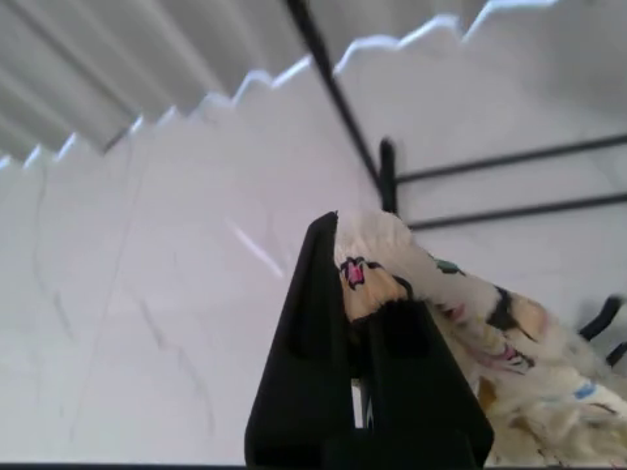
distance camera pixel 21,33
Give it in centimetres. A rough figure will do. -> 127 centimetres.
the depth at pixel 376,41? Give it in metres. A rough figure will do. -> 1.31 metres.
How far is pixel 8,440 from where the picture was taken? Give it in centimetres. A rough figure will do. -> 116 centimetres.
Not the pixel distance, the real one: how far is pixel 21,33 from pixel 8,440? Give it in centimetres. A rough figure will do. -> 120 centimetres.
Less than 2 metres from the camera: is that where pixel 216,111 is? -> Yes.
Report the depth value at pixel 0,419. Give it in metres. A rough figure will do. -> 1.21 metres.
